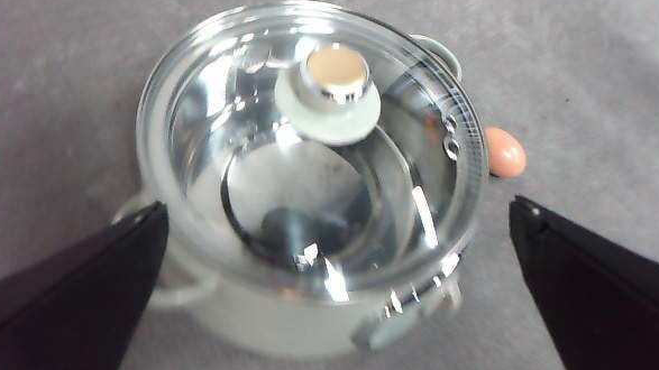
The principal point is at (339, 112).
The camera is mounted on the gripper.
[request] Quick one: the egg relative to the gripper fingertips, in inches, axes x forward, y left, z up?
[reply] [14.9, -6.6, -0.7]
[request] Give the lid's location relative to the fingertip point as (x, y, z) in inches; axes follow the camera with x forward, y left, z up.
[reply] [12.1, 0.1, -1.6]
